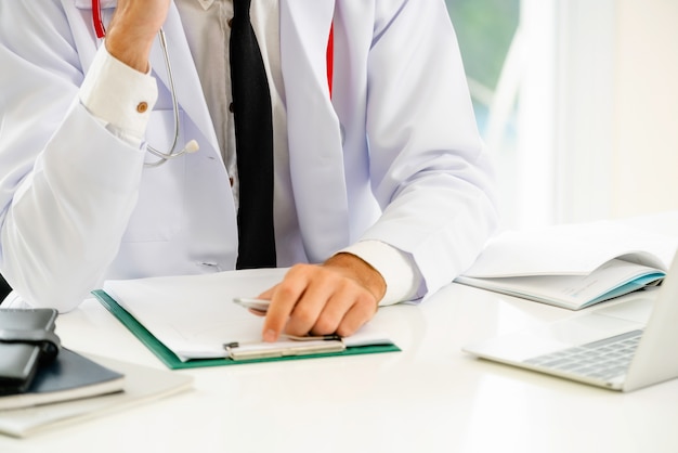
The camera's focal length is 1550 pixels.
In this picture, how far from the camera is the white cuff at (119, 95), in m?
1.73 metres
In this picture, how far from the camera is the green clipboard at (200, 363), in m?
1.49 metres
In this picture, how far from the camera is the laptop keyboard, in m?
1.50 metres
